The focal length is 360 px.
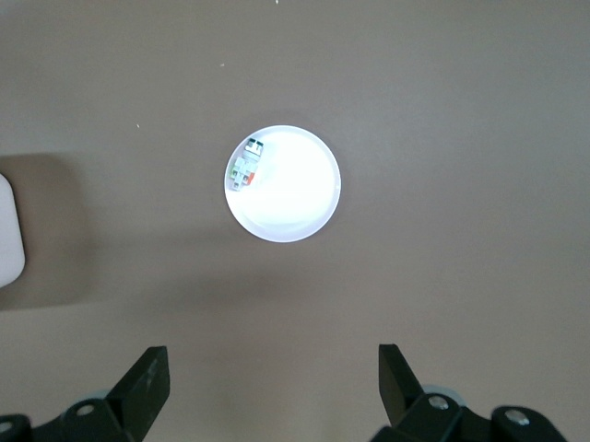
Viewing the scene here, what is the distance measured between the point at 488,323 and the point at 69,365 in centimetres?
73.2

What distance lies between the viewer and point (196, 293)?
605 mm

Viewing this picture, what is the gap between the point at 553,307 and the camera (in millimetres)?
602

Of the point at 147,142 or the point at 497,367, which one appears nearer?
the point at 147,142

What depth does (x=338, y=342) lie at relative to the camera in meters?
0.612

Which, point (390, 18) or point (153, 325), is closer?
point (390, 18)

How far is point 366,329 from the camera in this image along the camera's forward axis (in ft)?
1.998

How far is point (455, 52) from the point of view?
55.6 cm

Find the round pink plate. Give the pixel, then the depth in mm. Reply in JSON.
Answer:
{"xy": [295, 198], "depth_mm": 585}

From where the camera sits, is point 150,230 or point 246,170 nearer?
point 246,170

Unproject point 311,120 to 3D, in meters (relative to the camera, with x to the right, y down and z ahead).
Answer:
(0.022, -0.164, 0.571)

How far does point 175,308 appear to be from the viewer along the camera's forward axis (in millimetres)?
608

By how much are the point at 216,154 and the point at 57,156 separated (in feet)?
0.859

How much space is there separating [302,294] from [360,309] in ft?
0.336

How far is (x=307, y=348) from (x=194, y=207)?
0.308m

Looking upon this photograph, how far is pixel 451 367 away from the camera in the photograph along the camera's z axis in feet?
2.020

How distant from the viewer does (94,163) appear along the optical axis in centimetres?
58.1

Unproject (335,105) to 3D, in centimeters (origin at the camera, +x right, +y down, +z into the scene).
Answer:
(6.0, -18.7, 56.8)
